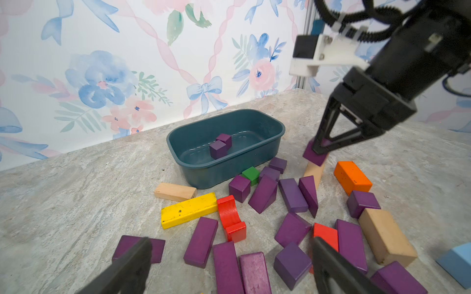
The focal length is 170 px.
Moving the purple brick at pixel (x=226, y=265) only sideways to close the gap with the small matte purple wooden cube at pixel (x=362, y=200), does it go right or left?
Right.
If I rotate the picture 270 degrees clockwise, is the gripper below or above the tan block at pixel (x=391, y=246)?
Below.
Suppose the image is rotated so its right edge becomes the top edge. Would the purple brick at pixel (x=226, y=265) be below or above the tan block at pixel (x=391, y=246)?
Below.
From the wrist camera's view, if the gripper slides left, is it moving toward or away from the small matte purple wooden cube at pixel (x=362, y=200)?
Away from.
